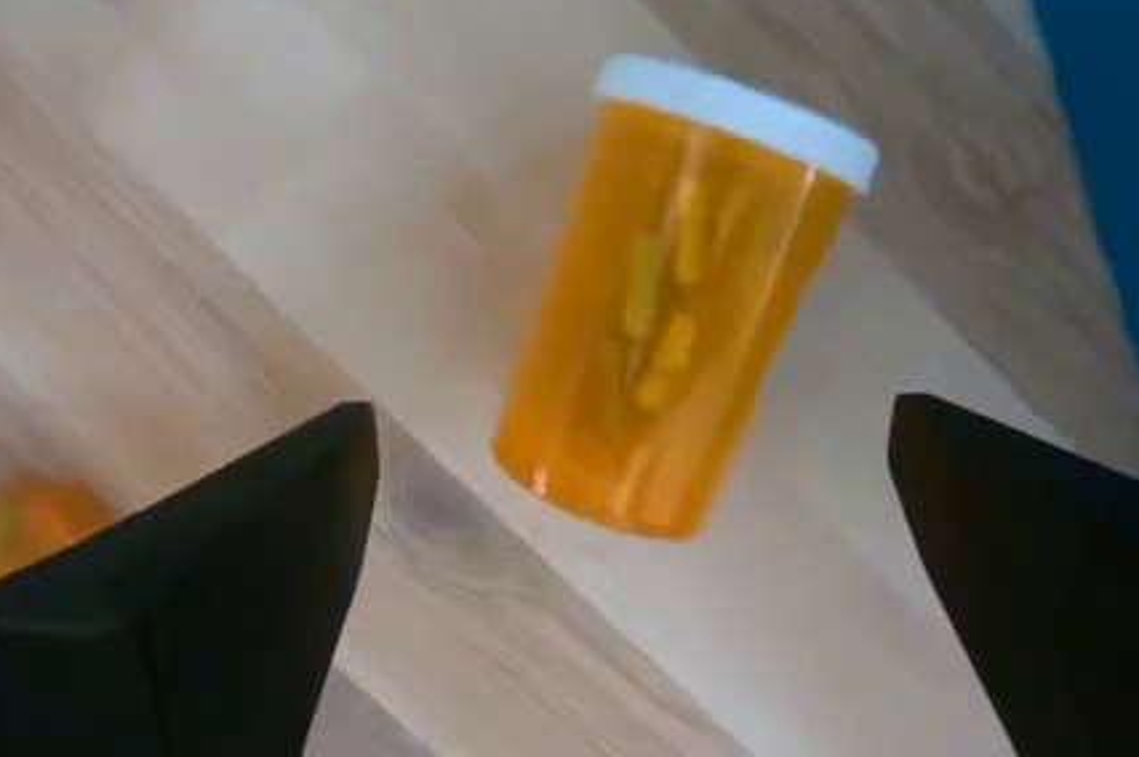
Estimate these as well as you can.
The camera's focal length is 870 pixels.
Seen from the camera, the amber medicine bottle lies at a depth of 0.13 m.
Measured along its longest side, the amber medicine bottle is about 0.07 m.
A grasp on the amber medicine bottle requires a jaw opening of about 0.04 m.
